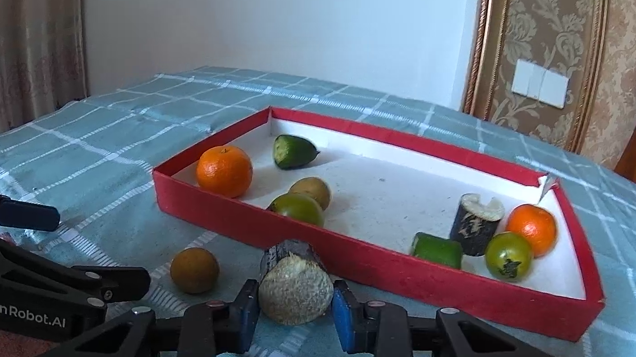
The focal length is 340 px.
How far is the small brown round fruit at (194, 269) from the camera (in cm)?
18.1
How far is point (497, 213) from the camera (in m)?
0.206
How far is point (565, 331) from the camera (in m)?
0.145
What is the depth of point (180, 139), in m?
0.352
